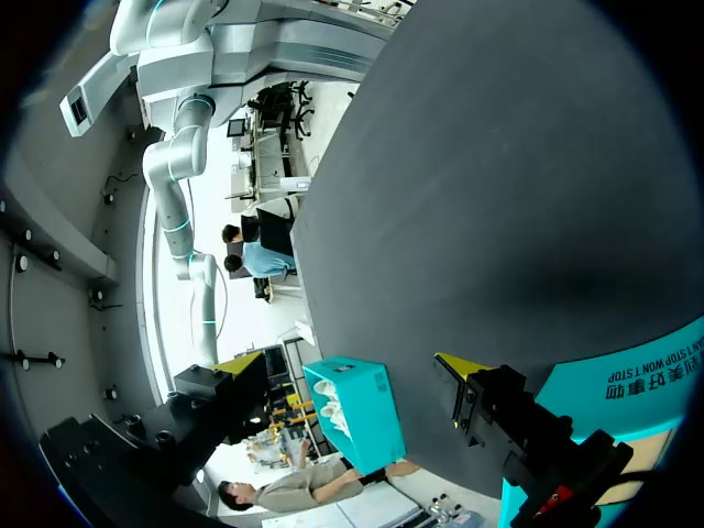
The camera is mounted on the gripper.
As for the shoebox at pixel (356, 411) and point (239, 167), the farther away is point (239, 167).
